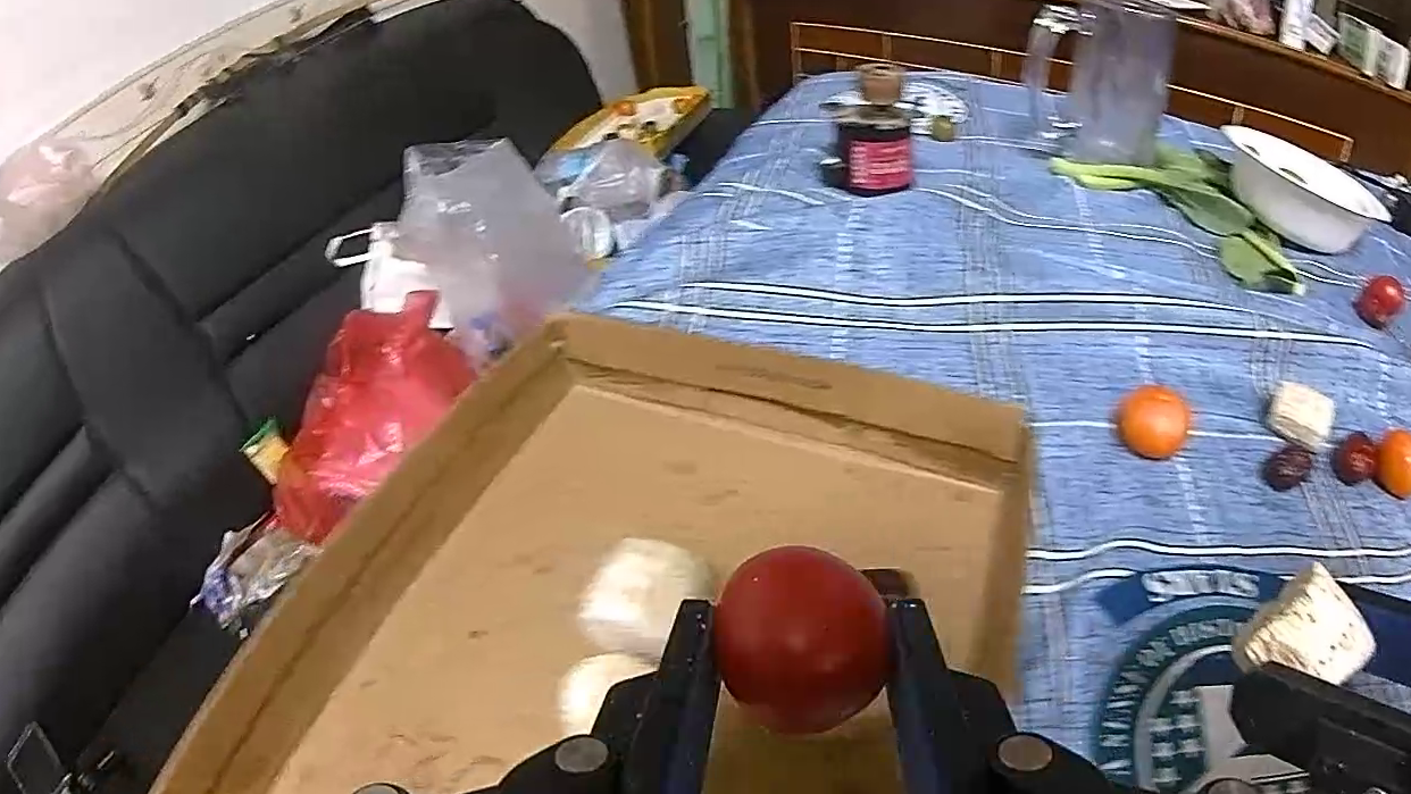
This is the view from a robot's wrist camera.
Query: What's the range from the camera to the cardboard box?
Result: 20.4 cm
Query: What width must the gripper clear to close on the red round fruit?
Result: 2.8 cm
